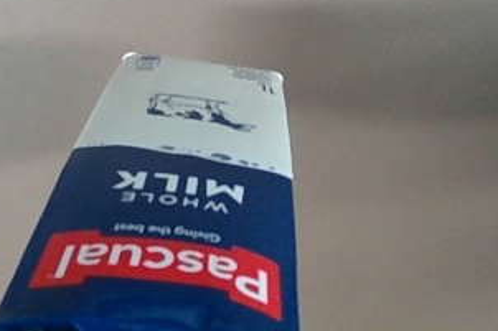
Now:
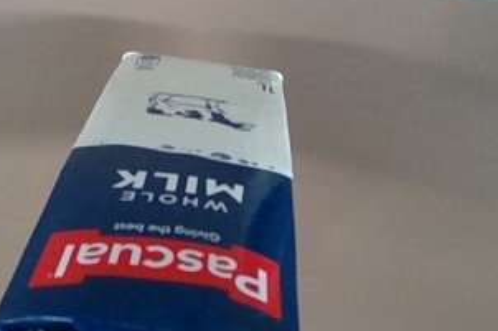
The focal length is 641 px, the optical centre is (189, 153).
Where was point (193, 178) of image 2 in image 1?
moved
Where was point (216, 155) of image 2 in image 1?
moved
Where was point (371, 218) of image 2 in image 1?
out of view
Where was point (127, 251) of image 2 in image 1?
moved
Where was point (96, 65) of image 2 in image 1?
out of view
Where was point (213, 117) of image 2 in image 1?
moved
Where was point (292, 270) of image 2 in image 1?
on the gripper
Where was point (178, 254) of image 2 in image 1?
moved
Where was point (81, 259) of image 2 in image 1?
moved
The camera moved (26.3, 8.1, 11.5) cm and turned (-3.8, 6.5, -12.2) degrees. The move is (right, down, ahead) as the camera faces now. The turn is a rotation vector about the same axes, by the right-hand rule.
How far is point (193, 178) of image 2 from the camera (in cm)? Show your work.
Same point in image 1: it moved, so can't triangulate
Estimated depth ≈ 17.5 cm
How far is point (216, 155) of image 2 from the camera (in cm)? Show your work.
Same point in image 1: it moved, so can't triangulate
Estimated depth ≈ 18.7 cm
